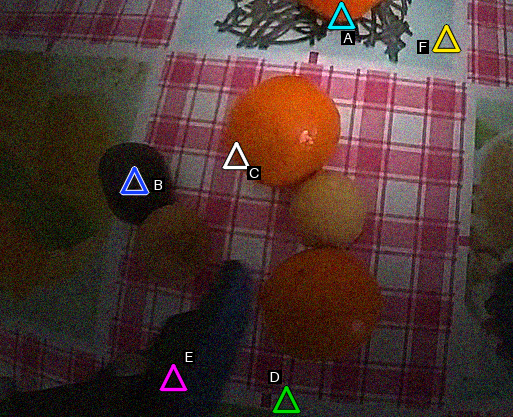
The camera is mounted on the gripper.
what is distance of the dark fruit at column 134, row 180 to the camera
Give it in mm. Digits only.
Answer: 160
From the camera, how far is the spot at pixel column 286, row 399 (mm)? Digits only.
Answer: 160
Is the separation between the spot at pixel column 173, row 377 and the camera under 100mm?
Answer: Yes
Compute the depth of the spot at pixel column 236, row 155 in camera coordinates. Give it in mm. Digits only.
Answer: 156
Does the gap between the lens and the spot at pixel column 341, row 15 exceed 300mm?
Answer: No
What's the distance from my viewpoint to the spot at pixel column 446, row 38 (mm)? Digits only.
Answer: 175
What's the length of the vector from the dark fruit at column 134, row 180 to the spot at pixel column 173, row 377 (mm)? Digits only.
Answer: 96
